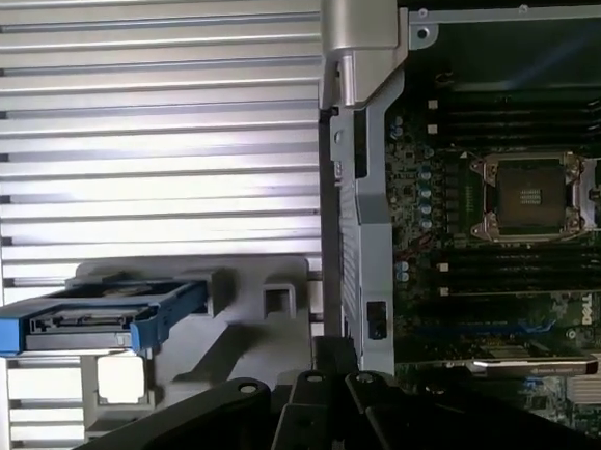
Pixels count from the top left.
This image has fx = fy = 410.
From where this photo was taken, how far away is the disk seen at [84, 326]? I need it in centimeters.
23.2 cm.
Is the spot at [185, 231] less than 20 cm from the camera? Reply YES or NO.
NO
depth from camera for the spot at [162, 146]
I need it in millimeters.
384 mm from the camera.
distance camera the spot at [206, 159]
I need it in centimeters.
Roughly 38.2 cm from the viewpoint.
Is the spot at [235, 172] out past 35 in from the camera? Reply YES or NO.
NO
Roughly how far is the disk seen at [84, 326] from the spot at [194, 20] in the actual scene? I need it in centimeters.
About 29.0 cm apart.
